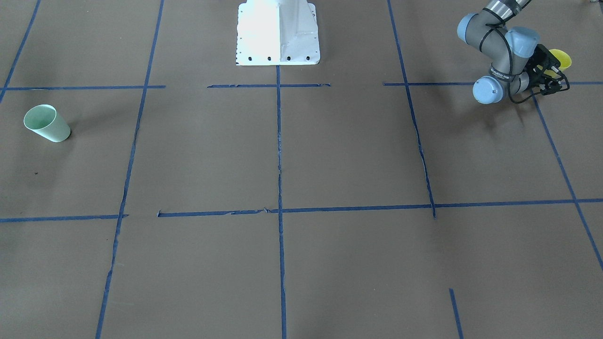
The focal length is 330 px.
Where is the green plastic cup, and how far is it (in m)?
(44, 119), 0.869 m
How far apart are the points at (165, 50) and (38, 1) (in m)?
0.48
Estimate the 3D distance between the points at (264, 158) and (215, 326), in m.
0.43
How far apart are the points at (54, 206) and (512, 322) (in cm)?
113.1
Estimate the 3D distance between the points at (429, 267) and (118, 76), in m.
1.02
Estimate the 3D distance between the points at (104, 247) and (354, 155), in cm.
66.9
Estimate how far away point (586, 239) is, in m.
0.84
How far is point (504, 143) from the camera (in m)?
0.95
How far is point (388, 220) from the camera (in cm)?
84.0
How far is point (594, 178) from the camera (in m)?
0.92
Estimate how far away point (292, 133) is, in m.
0.93
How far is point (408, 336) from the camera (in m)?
0.73
